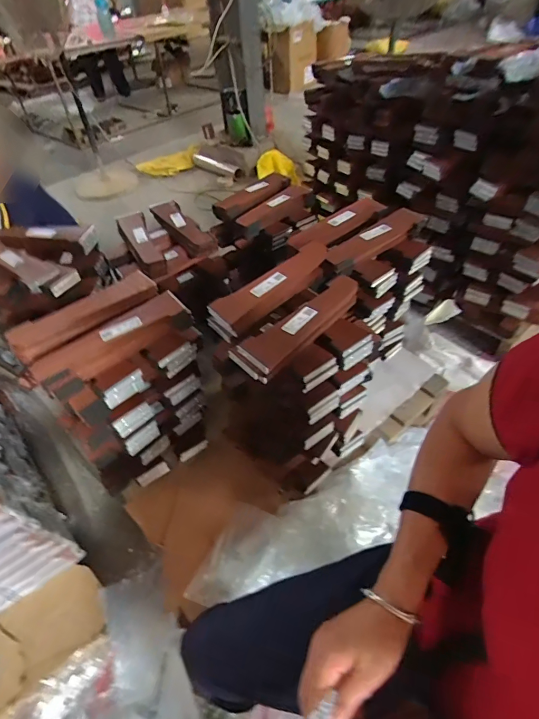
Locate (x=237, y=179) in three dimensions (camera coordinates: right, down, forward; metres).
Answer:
(-0.182, -1.010, 2.186)

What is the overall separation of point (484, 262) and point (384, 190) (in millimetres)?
419

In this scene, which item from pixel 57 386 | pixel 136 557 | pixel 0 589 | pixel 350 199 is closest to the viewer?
pixel 57 386

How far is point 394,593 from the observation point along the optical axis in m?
0.38

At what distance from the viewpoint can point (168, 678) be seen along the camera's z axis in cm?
83.2

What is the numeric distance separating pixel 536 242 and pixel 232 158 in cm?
161.4

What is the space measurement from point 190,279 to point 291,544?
29.67 inches

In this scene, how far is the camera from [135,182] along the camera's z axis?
7.288 feet

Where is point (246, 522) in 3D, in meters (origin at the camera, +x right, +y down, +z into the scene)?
(-0.055, 0.383, 0.919)

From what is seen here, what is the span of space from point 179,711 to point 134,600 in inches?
9.21

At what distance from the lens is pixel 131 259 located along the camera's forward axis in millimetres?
1053

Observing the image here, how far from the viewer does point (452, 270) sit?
130.0 cm

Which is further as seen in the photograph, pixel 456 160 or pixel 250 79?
pixel 250 79

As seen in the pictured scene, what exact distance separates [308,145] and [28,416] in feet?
4.67

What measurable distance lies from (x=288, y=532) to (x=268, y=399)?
34.2 centimetres

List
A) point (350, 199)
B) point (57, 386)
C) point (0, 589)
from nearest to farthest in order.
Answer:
point (57, 386)
point (0, 589)
point (350, 199)

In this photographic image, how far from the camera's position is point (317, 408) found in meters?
0.78

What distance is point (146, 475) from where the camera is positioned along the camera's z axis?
3.146 feet

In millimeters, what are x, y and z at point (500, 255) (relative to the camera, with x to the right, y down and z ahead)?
(699, -314, 1181)

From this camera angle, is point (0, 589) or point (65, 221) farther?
point (65, 221)

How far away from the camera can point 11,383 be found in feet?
4.38

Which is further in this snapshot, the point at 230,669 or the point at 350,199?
the point at 350,199

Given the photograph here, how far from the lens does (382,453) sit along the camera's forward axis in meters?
1.05
